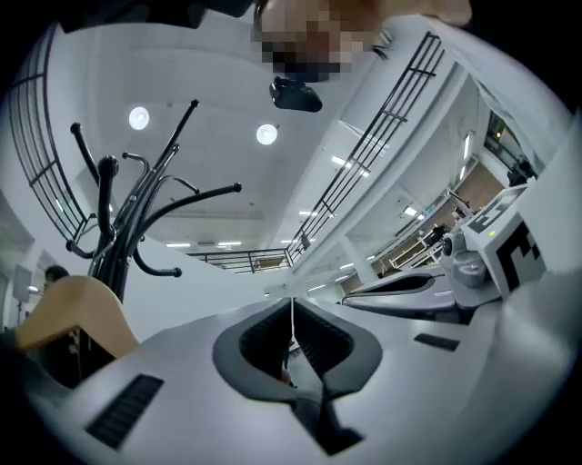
[request] Could you check which is nearer to the camera, point <357, 260> or point <233, 169>?
[reply] point <357, 260>
[request] Could you check which is nearer to the camera, point <197, 280> or point <308, 138>?
[reply] point <197, 280>
[request] Could you check which is nearer to the camera, point <358, 220> or point <229, 163>?
[reply] point <358, 220>
